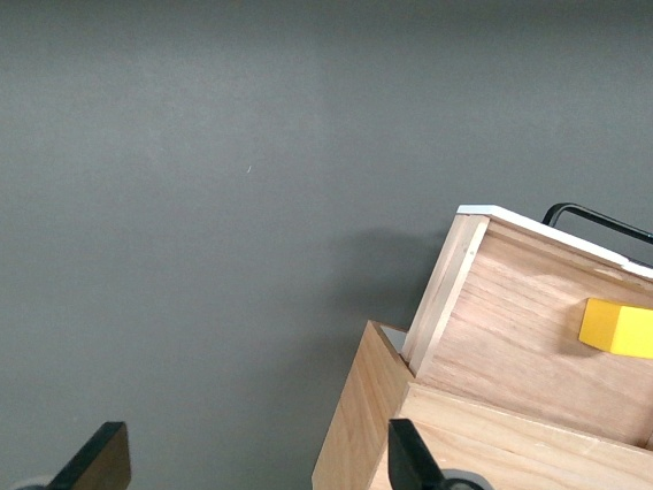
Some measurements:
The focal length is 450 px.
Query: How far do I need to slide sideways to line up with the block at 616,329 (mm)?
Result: Around 339 millimetres right.
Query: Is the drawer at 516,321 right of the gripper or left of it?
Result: Right.
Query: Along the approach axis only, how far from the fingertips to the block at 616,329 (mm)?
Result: 280 millimetres from the fingertips.
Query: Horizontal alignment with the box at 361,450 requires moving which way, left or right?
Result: Looks like right.
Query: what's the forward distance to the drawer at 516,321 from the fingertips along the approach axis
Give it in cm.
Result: About 32.3 centimetres, forward only.
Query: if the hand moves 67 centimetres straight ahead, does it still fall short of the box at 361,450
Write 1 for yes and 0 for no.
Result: 0
